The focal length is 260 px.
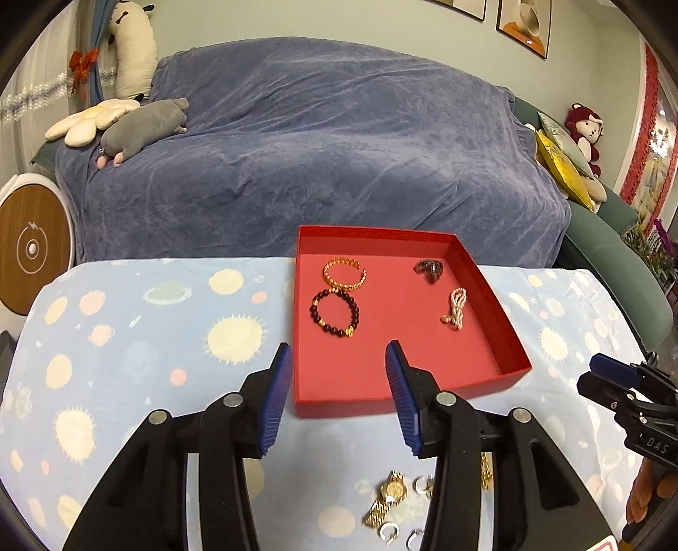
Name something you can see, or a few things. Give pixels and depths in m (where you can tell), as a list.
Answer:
- pearl strand (455, 308)
- gold watch (387, 498): 0.158 m
- worktop (139, 339): 0.236 m
- dark bead bracelet (334, 313)
- brown hair clip (429, 268): 0.379 m
- red tray (504, 335): 0.263 m

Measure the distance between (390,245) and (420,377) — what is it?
0.31 metres

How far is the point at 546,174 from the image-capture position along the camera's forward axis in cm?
95.3

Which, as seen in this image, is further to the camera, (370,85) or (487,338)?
(370,85)

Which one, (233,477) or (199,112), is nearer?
(233,477)

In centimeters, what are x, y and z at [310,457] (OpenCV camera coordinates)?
(-2.5, 14.6, 18.9)

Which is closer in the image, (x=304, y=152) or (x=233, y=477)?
(x=233, y=477)

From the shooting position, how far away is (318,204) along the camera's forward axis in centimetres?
75.7

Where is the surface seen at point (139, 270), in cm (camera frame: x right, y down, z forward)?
(-30.7, -2.3, 31.4)

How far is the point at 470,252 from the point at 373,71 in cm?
92.5

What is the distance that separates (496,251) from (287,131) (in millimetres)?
934

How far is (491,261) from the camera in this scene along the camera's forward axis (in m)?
0.89

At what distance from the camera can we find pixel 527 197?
32.65 inches

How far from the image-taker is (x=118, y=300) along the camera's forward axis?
10.51 inches

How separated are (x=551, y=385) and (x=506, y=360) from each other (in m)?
0.10

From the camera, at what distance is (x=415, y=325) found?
1.007 feet

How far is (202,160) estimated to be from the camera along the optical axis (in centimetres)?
66.9

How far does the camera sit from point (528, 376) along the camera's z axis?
0.855 feet
